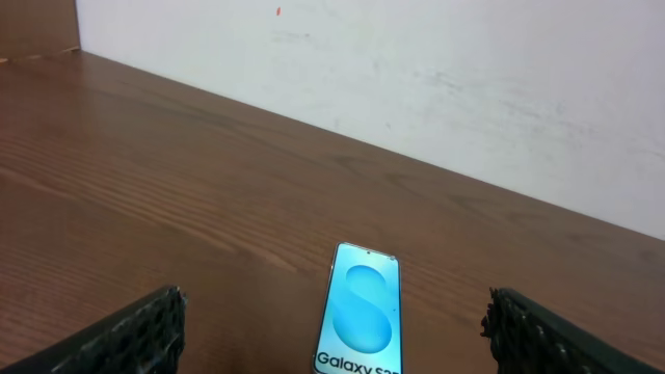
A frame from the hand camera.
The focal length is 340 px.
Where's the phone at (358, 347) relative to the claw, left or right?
To center on the phone, the arm must translate right.

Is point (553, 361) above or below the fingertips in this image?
Point (553, 361) appears below the fingertips in the image.

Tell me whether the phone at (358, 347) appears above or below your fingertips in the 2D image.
In the 2D image, the phone at (358, 347) is below the fingertips.

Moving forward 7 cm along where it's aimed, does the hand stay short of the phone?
Yep.

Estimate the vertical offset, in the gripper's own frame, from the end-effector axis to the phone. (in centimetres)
The up/down offset of the phone from the tool axis, in the tool frame, is 15.5 cm down.

